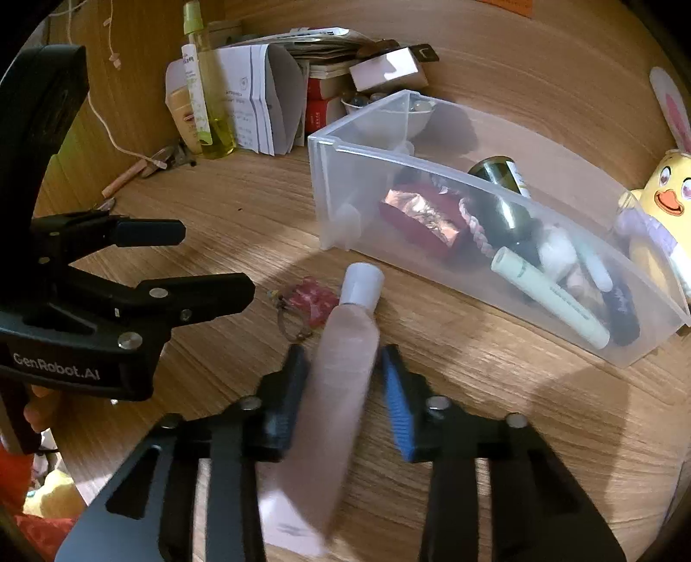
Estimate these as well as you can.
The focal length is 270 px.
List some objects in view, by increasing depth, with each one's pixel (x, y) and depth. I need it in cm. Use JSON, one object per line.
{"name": "dark green jar", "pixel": [504, 222], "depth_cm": 10.0}
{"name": "light green tube", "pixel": [511, 266], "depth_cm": 11.6}
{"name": "red foil package", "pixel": [431, 220], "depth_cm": 12.2}
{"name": "white bowl", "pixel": [380, 120], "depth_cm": 16.4}
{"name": "small white box", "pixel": [399, 68], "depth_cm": 20.2}
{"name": "clear plastic bin", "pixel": [394, 145], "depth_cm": 21.0}
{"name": "red book", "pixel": [319, 113], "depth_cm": 25.3}

